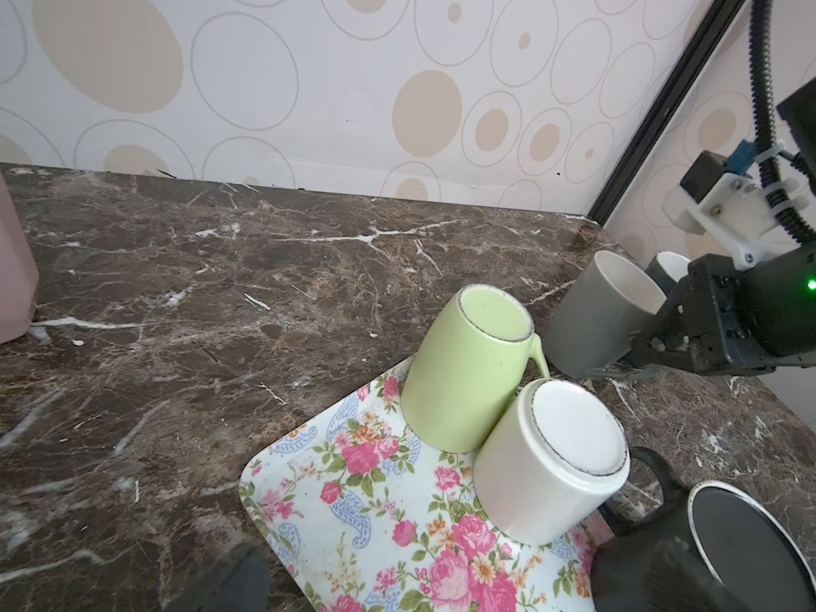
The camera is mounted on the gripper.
1. If the grey mug located at (x=595, y=322) were slid right in the camera's view with the gripper held still, would the two get closer?
no
2. If the robot exchanged the positions of the upturned green mug located at (x=462, y=370) and the grey mug located at (x=595, y=322), would the upturned green mug located at (x=462, y=370) appear on the left or right of the grey mug located at (x=595, y=322)?
right
